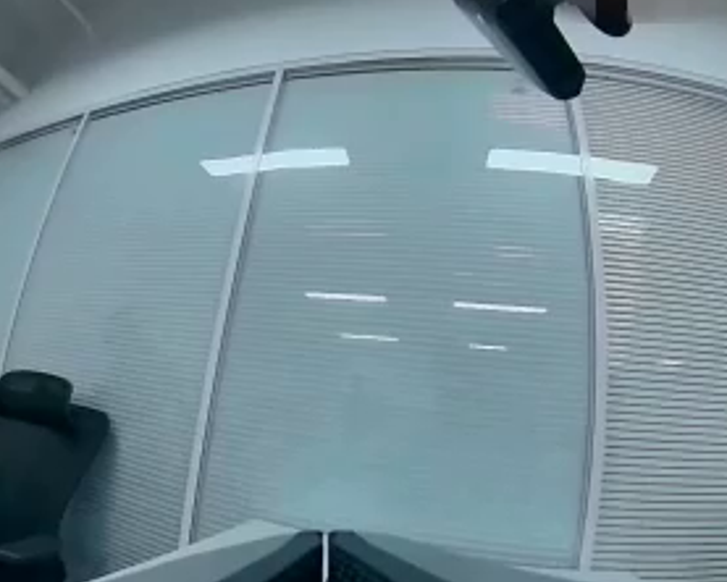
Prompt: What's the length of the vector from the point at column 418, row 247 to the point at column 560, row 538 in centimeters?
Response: approximately 89.9 centimeters

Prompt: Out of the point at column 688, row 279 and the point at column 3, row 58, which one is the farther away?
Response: the point at column 3, row 58

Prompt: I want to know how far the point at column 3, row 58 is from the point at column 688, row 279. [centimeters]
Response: approximately 422.0 centimeters

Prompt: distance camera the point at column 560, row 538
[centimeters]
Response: approximately 85.7 centimeters

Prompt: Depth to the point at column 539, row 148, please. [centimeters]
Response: approximately 125.8 centimeters

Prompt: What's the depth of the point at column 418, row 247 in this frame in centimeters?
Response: approximately 119.5 centimeters

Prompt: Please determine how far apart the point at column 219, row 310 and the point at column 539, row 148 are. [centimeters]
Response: approximately 117.2 centimeters

